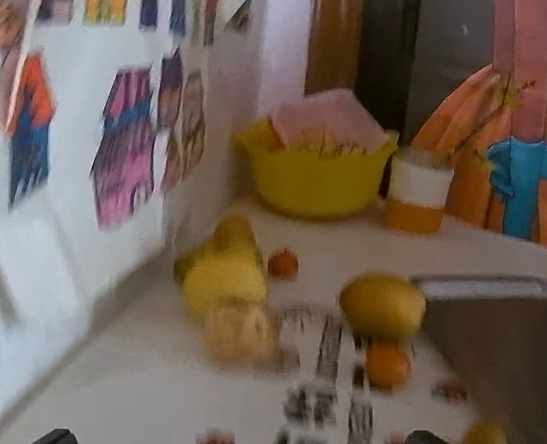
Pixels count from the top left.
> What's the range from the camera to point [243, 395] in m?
About 0.304 m.
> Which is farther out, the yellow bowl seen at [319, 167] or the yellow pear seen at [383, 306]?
The yellow bowl.
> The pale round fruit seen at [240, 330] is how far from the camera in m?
About 0.316 m.
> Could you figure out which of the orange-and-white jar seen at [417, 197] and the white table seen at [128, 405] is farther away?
The orange-and-white jar.
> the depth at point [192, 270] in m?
About 0.371 m.
